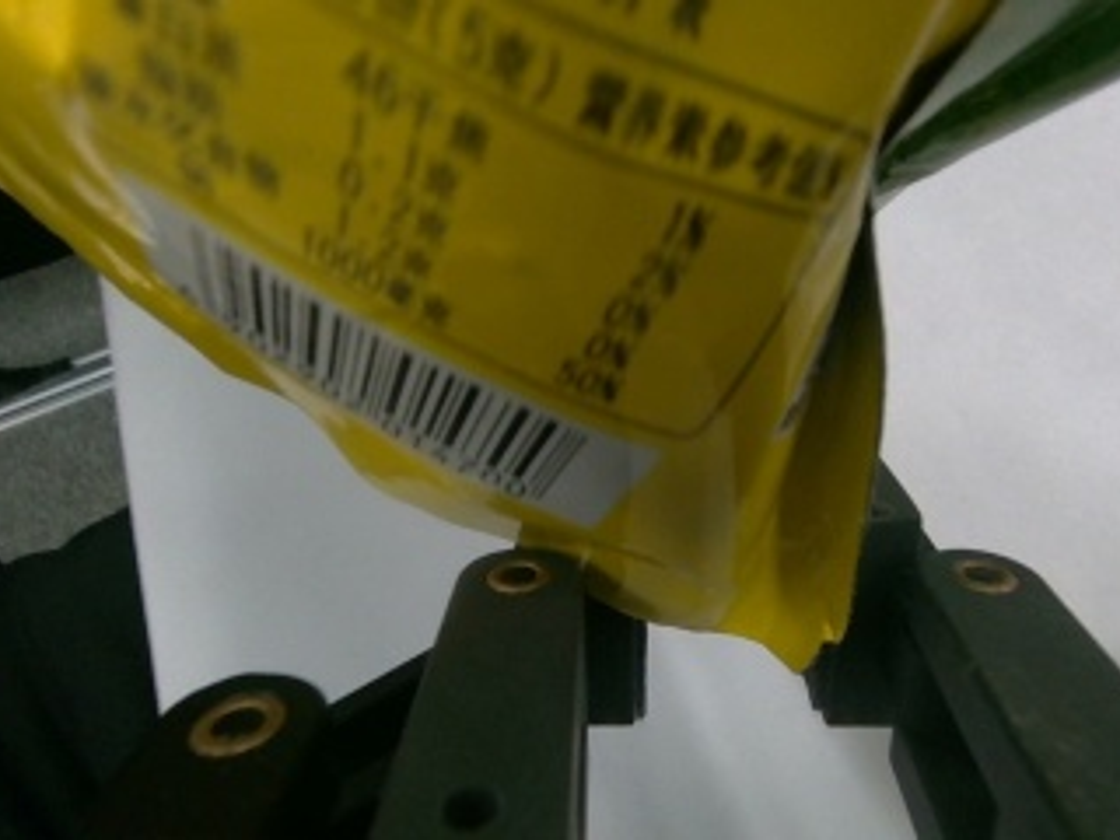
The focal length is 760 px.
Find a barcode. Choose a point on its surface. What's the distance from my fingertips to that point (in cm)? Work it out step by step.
Where the fingertips would meet: at (706, 463), depth ≈ 11.2 cm
Barcode: at (474, 428), depth ≈ 5.8 cm
Forward = object depth − fingertip depth = 5.8 − 11.2 = -5.4 cm
Right of the fingertips ≈ -2.2 cm
Down from the fingertips ≈ -0.6 cm
Total distance = √(forward² + right² + down²) = √((-5.4)² + (-2.2)² + (-0.6)²) = 5.9 cm
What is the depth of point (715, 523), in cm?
6.6
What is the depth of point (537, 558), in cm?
7.6
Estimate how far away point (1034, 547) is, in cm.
15.3
